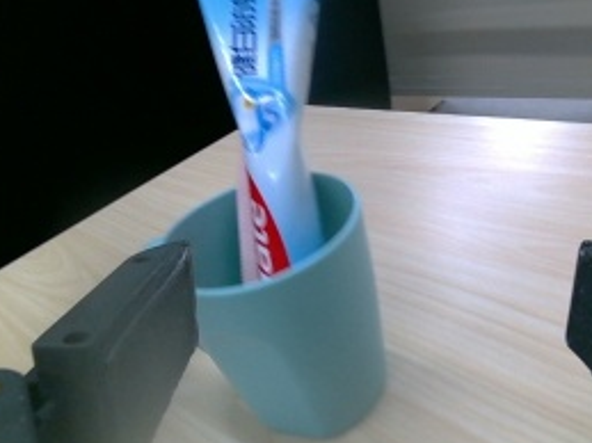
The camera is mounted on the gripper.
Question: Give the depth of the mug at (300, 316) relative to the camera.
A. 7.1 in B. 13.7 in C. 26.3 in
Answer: A.

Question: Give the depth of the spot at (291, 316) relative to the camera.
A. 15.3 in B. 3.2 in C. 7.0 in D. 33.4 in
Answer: C.

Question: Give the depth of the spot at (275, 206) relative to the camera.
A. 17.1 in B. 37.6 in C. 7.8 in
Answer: C.

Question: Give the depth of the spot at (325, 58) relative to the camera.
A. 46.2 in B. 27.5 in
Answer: A.

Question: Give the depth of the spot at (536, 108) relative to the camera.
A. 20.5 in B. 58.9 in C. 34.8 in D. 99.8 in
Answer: B.

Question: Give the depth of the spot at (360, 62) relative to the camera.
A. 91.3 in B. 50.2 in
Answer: B.

